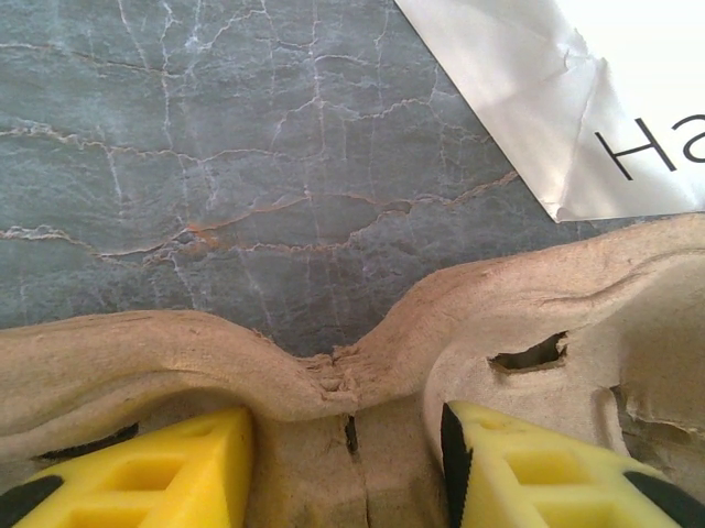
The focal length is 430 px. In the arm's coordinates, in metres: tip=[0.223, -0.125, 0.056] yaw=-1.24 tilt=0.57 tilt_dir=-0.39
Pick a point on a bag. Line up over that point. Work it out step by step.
Bag: at (586, 90)
Where the gripper would land: (352, 425)
Gap right in the picture ≈ 0.070 m
Gap up in the picture ≈ 0.081 m
Picture right, in the arm's axes = (cos(yaw), sin(yaw)) = (cos(-1.24), sin(-1.24)) = (0.325, -0.946)
Picture up, in the arm's axes = (-sin(yaw), cos(yaw)) = (0.946, 0.325)
Move = gap right * picture right + gap up * picture up = 0.070 * (0.325, -0.946) + 0.081 * (0.946, 0.325) = (0.099, -0.040) m
New position = tip + move = (0.223, -0.125) + (0.099, -0.040) = (0.322, -0.165) m
Distance to move = sqrt(0.099^2 + (-0.040)^2) = 0.107 m
Lined up before the move (within 0.02 m)? 0.107 >= 0.02, so no
